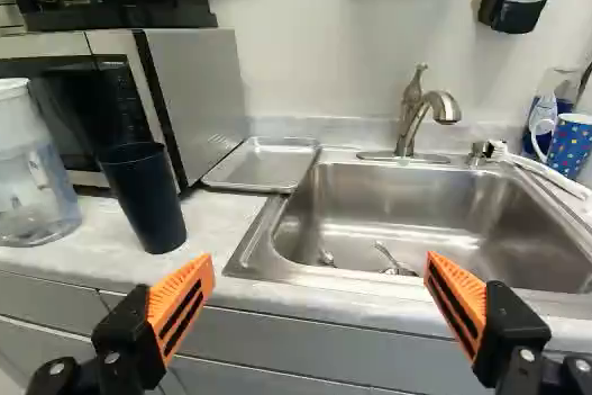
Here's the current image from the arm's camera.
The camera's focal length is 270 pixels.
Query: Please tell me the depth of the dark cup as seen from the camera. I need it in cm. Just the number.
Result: 35.8
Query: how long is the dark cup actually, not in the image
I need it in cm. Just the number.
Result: 17.7
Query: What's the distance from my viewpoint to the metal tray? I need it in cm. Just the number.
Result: 74.6
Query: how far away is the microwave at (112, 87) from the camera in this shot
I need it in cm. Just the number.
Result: 44.2
